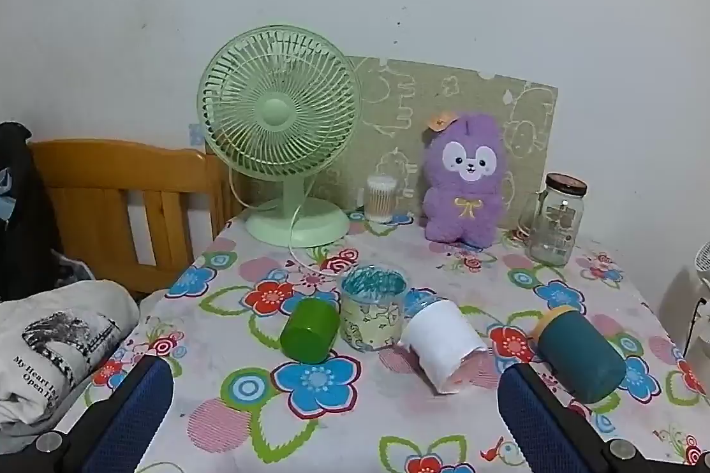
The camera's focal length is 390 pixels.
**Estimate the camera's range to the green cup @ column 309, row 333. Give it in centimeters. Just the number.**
36.6

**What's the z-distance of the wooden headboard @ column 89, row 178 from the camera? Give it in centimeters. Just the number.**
76.2

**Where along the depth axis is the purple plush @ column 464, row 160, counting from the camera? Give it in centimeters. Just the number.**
60.2

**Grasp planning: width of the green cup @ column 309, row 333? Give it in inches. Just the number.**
1.9

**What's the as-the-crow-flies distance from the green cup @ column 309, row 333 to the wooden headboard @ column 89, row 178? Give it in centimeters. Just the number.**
70.4

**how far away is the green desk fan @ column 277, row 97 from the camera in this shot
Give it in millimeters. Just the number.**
467

